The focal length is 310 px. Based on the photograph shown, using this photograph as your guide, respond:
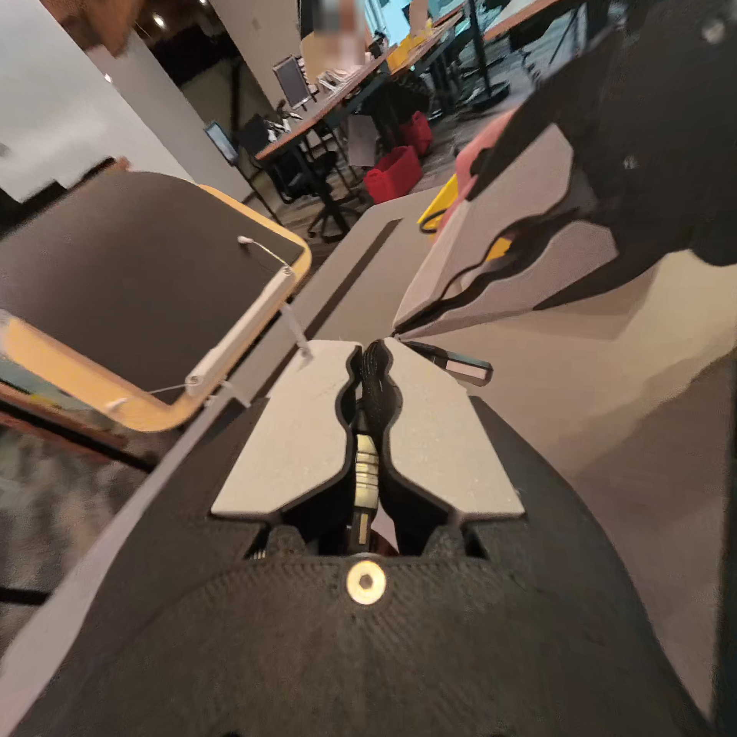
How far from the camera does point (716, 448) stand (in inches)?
9.37

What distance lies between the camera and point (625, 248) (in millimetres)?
137

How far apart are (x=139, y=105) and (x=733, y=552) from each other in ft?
24.702

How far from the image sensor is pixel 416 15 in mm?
2686

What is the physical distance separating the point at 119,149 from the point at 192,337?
4869 millimetres

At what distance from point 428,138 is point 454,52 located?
1.196 meters

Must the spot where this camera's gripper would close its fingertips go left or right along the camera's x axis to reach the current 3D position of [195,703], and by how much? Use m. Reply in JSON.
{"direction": "left", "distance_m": 0.022}

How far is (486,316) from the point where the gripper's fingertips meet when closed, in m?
0.060

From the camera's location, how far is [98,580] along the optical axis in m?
0.500

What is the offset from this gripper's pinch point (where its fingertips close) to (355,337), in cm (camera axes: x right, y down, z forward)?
(-2.4, -4.6, 42.3)

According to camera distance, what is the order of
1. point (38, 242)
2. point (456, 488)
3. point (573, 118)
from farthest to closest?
1. point (38, 242)
2. point (573, 118)
3. point (456, 488)

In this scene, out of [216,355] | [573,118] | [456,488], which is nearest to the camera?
[456,488]

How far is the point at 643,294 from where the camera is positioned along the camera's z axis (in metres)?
0.343

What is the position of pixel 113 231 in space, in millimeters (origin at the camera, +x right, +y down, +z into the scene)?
(-360, -193, 437)

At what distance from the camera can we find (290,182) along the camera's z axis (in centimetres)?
276.2

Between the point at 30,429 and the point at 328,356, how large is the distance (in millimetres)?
2896

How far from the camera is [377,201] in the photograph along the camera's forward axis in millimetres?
2816

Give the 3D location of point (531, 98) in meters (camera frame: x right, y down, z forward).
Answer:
(0.062, -0.102, 0.117)

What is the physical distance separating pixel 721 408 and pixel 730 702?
0.631 ft

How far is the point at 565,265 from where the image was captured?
0.140m

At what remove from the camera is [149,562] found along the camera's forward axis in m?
0.055

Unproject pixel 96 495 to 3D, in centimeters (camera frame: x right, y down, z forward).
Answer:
(-187.4, 87.6, 212.8)

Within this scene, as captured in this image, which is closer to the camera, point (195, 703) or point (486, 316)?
point (195, 703)

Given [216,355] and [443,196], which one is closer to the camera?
[216,355]

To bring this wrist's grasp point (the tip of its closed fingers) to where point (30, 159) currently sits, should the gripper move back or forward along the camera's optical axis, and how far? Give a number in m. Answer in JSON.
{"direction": "forward", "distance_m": 2.970}

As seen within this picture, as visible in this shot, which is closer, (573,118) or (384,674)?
(384,674)

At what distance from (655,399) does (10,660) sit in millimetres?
952
